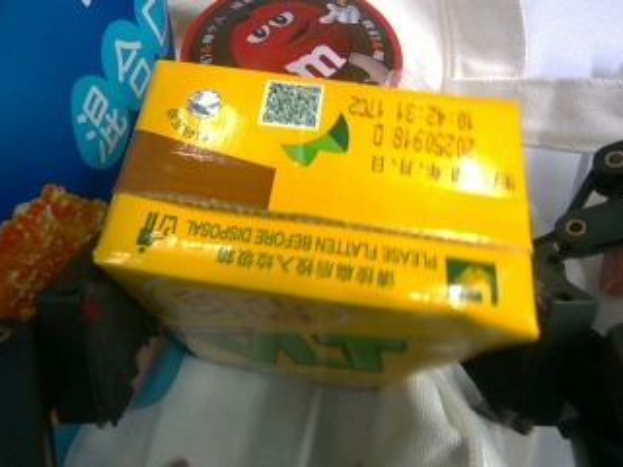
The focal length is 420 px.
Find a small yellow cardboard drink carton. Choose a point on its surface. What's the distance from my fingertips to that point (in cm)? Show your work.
Where the fingertips would meet: at (289, 261), depth ≈ 11.4 cm
Small yellow cardboard drink carton: at (328, 242), depth ≈ 5.7 cm
Ahead = object depth - fingertip depth = 5.7 - 11.4 = -5.7 cm
Right of the fingertips ≈ 0.1 cm
Down from the fingertips ≈ -0.6 cm
Straight-line distance = √(ahead² + right² + down²) = √((-5.7)² + 0.1² + (-0.6)²) = 5.7 cm
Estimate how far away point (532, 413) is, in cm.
7.3
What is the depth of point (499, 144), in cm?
6.1
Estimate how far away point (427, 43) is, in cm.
16.0
